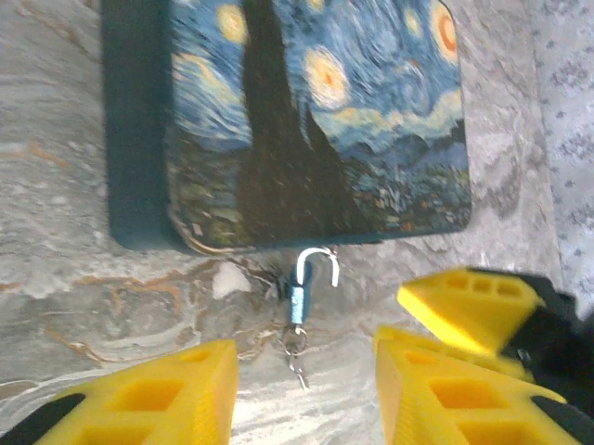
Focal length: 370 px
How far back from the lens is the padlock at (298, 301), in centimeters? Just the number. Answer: 18.7
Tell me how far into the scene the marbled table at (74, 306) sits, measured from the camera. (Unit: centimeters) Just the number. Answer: 14.0
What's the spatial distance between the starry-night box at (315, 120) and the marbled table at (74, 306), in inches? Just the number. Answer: 4.6
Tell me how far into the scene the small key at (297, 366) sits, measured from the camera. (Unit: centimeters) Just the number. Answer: 21.0
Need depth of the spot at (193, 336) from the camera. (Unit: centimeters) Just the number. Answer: 17.0
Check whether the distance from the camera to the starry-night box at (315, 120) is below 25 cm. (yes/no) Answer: Yes.
